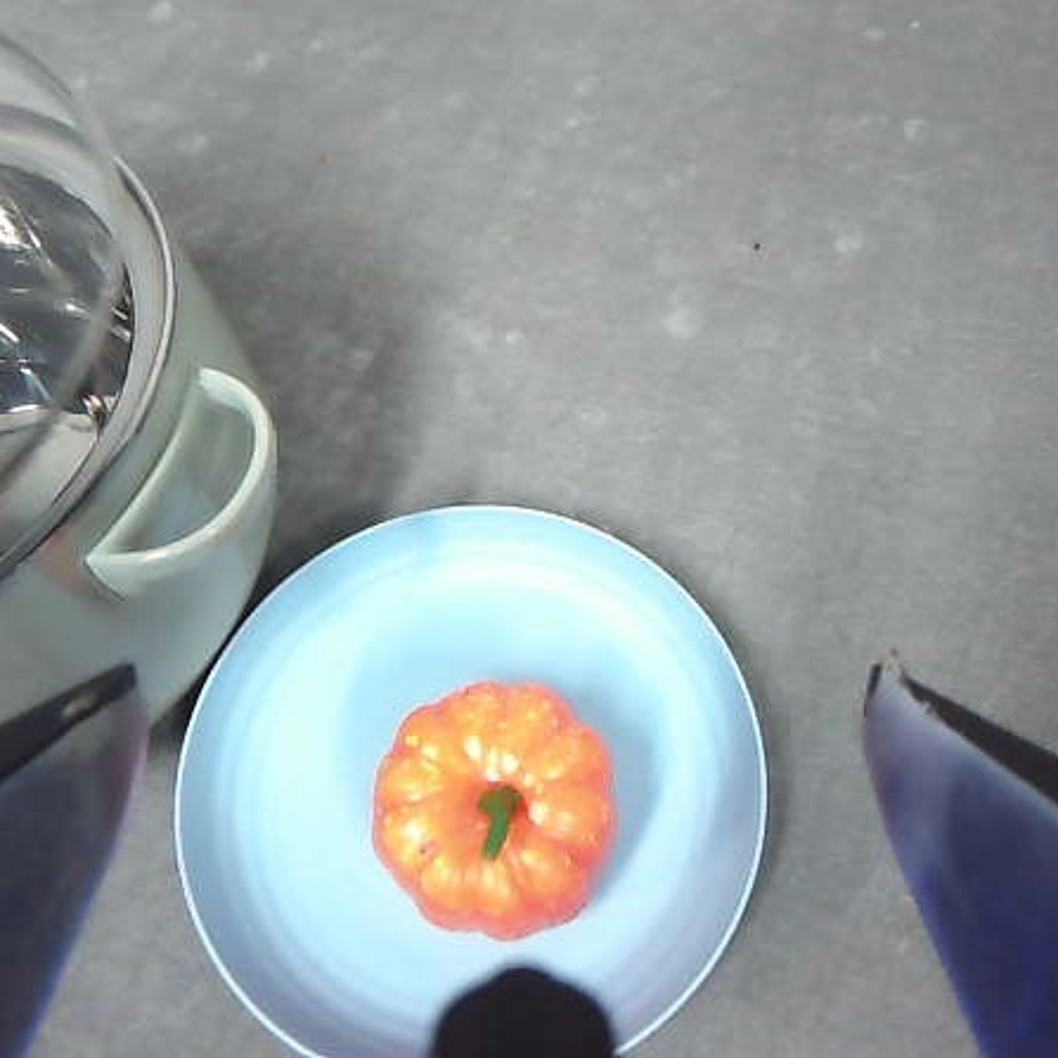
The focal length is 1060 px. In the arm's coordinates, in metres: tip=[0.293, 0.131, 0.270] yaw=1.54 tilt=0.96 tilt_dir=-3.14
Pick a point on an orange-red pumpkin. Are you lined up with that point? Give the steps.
Orange-red pumpkin: at (495, 805)
Where the gripper would land if lowered straight down: (538, 1004)
Error right in the picture ≈ -0.011 m
Error up in the picture ≈ 0.046 m
Picture right, in the arm's axes = (cos(yaw), sin(yaw)) = (cos(1.54), sin(1.54)) = (0.031, 1.000)
Picture up, in the arm's axes = (-sin(yaw), cos(yaw)) = (-1.000, 0.031)
Move = error right × picture right + error up × picture up = -0.011 × (0.031, 1.000) + 0.046 × (-1.000, 0.031) = (-0.046, -0.010) m
Target = tip + move = (0.293, 0.131) + (-0.046, -0.010) = (0.247, 0.121) m
Distance to move = √((-0.046)² + (-0.010)²) = 0.047 m
Lined up (within 0.02 m)? 0.047 ≥ 0.02, so no
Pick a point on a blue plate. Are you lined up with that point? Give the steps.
Blue plate: at (320, 701)
Where the gripper would land if lowered straight down: (538, 1004)
Error right in the picture ≈ -0.080 m
Error up in the picture ≈ 0.102 m
Picture right, in the arm's axes = (cos(yaw), sin(yaw)) = (cos(1.54), sin(1.54)) = (0.031, 1.000)
Picture up, in the arm's axes = (-sin(yaw), cos(yaw)) = (-1.000, 0.031)
Move = error right × picture right + error up × picture up = -0.080 × (0.031, 1.000) + 0.102 × (-1.000, 0.031) = (-0.104, -0.077) m
Target = tip + move = (0.293, 0.131) + (-0.104, -0.077) = (0.189, 0.054) m
Distance to move = √((-0.104)² + (-0.077)²) = 0.129 m
Lined up (within 0.02 m)? 0.129 ≥ 0.02, so no
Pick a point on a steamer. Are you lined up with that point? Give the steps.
Steamer: at (181, 512)
Where the gripper would land if lowered straight down: (538, 1004)
Error right in the picture ≈ -0.108 m
Error up in the picture ≈ 0.125 m
Picture right, in the arm's axes = (cos(yaw), sin(yaw)) = (cos(1.54), sin(1.54)) = (0.031, 1.000)
Picture up, in the arm's axes = (-sin(yaw), cos(yaw)) = (-1.000, 0.031)
Move = error right × picture right + error up × picture up = -0.108 × (0.031, 1.000) + 0.125 × (-1.000, 0.031) = (-0.128, -0.104) m
Target = tip + move = (0.293, 0.131) + (-0.128, -0.104) = (0.165, 0.027) m
Distance to move = √((-0.128)² + (-0.104)²) = 0.165 m
Lined up (within 0.02 m)? 0.165 ≥ 0.02, so no
